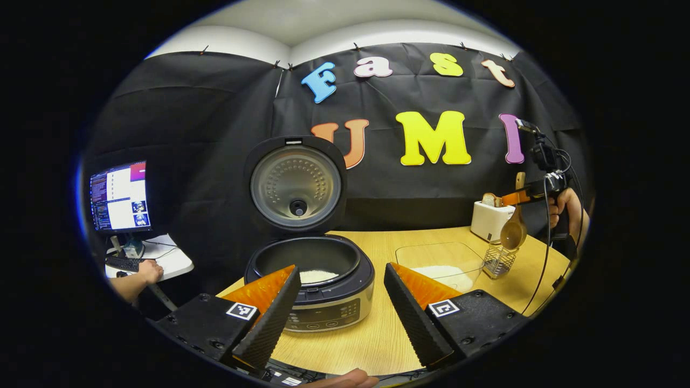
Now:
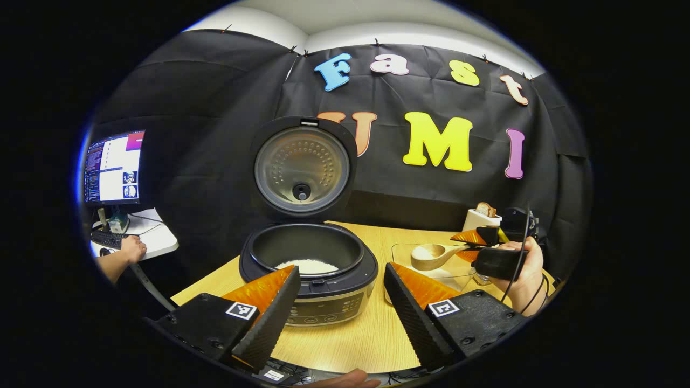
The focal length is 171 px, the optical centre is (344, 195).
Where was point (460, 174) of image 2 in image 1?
[460, 168]
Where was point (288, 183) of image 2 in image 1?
[284, 201]
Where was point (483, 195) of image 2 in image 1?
[486, 185]
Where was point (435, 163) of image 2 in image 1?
[433, 160]
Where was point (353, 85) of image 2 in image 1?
[341, 94]
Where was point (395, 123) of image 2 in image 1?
[387, 126]
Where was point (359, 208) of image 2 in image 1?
[364, 216]
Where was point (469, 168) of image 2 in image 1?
[468, 160]
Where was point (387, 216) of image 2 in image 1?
[394, 219]
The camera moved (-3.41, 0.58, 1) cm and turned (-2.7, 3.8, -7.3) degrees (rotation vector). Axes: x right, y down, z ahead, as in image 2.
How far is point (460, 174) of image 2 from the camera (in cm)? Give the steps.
Match in image 1: (460, 168)
Lens distortion: too large to triangulate
Depth ≈ 60.2 cm
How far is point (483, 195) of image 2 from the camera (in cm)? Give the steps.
Match in image 1: (486, 185)
Lens distortion: too large to triangulate
Depth ≈ 58.5 cm
